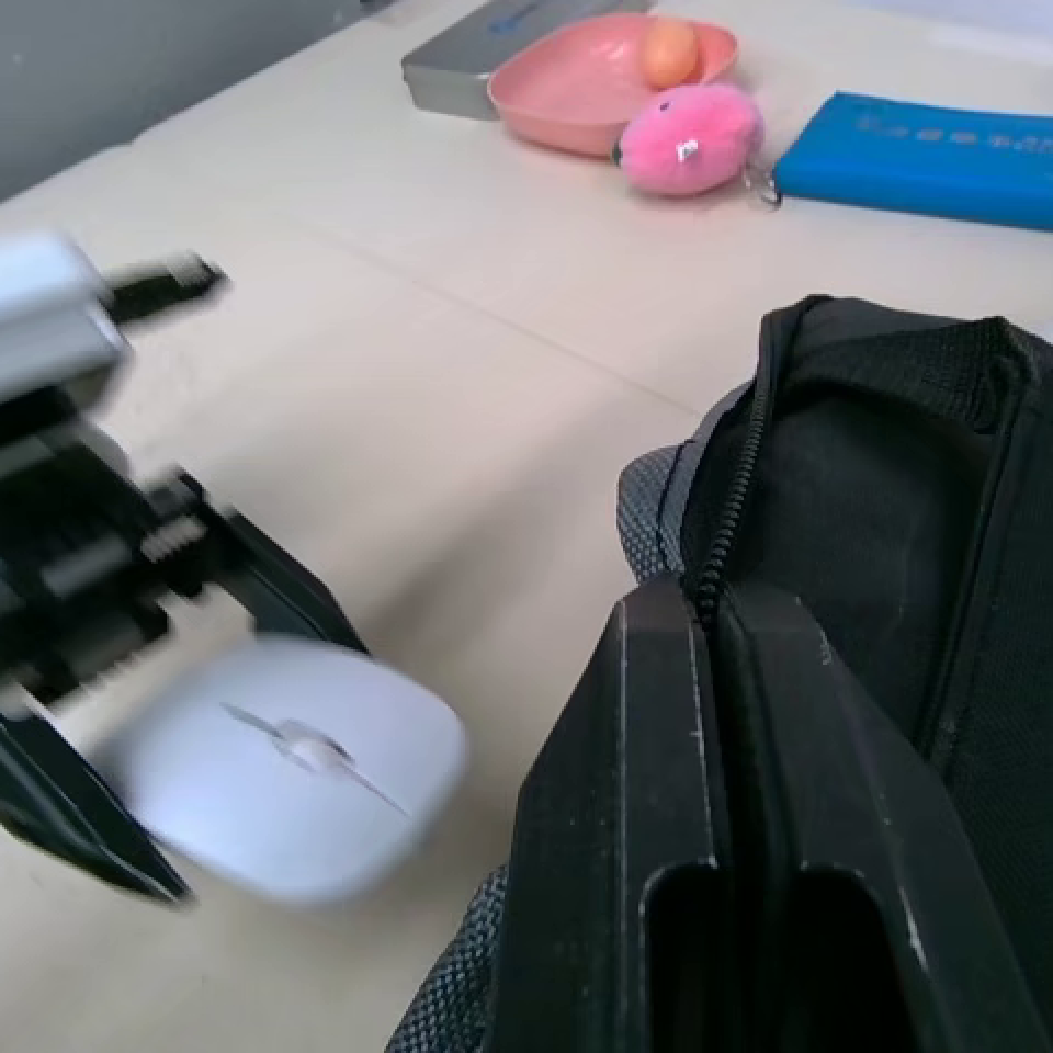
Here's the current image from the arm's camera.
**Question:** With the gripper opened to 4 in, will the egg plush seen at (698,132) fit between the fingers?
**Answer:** Yes.

